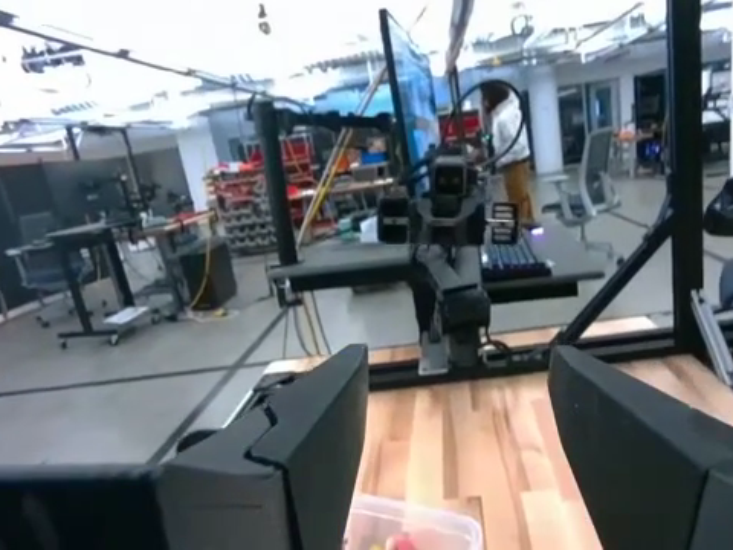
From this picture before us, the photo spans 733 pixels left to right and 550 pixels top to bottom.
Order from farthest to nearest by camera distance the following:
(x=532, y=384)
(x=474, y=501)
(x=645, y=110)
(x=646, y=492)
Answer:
(x=645, y=110), (x=532, y=384), (x=474, y=501), (x=646, y=492)

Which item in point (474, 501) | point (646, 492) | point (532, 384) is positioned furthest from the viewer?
point (532, 384)

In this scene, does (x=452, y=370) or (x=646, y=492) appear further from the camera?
(x=452, y=370)

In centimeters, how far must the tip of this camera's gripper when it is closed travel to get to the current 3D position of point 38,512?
8.3

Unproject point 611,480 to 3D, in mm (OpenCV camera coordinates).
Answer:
(39, 33, 75)

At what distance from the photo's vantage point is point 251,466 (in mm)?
59

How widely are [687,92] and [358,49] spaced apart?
4.33 metres

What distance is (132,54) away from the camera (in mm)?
4496

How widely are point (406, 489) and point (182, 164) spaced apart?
4.68m

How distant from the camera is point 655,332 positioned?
810mm

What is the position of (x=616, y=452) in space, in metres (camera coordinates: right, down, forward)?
(0.039, 0.028, 0.073)

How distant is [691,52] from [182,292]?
395.7 centimetres

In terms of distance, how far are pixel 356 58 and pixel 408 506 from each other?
4.58m

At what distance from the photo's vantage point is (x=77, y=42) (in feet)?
14.49

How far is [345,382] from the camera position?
0.09m

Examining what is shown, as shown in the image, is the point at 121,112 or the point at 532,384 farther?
the point at 121,112

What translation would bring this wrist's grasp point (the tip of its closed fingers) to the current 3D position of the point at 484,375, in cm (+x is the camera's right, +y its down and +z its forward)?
(18.4, 15.3, 72.8)

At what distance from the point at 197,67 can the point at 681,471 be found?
5.12 meters

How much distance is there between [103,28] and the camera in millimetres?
4385

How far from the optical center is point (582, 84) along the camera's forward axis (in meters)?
4.37

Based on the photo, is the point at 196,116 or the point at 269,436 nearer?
the point at 269,436

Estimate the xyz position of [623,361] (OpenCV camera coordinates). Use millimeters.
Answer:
(428, 144, 780)

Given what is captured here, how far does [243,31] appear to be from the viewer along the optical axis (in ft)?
14.68

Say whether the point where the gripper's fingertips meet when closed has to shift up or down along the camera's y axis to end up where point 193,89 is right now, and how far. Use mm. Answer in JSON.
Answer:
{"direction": "up", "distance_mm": 1692}

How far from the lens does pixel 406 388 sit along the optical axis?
860 millimetres

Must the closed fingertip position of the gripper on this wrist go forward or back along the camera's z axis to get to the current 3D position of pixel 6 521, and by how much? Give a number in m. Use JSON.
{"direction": "back", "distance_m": 0.069}

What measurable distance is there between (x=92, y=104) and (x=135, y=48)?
0.64 meters
